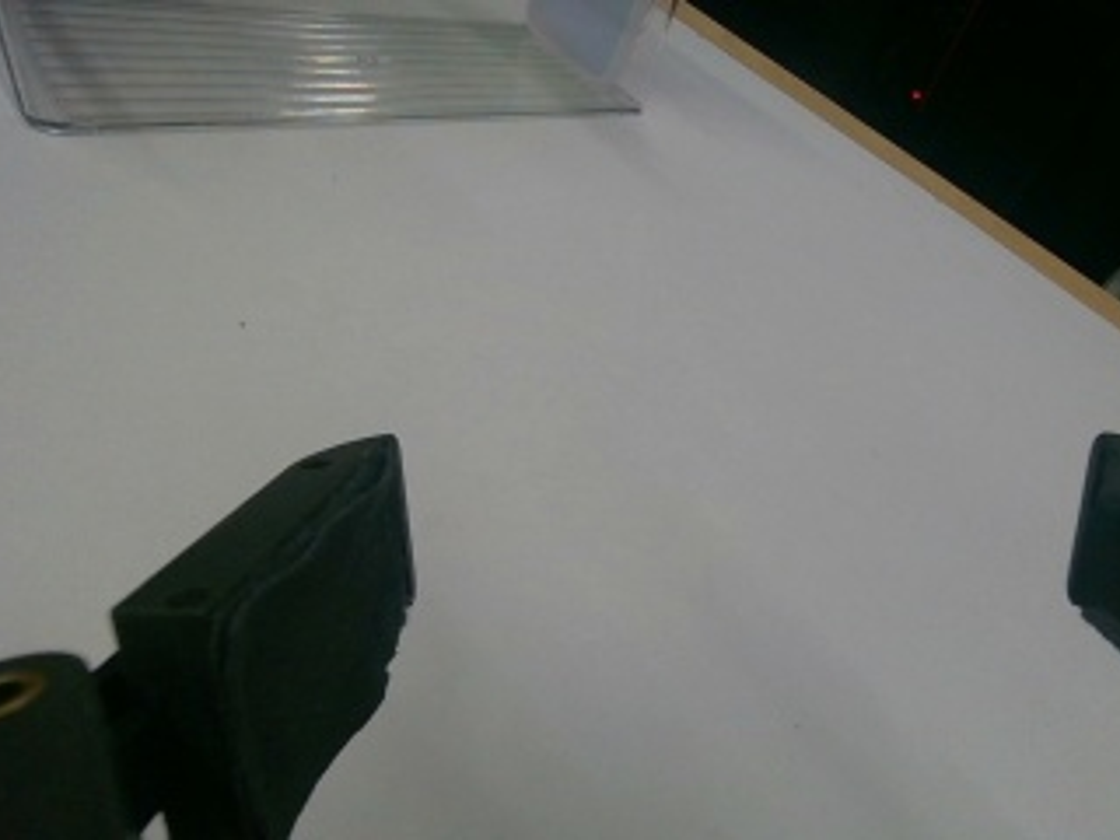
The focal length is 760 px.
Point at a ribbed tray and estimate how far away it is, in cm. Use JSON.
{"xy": [124, 64], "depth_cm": 26.6}
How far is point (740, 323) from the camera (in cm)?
27.9
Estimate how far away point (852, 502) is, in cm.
23.2
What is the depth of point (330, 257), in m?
0.23
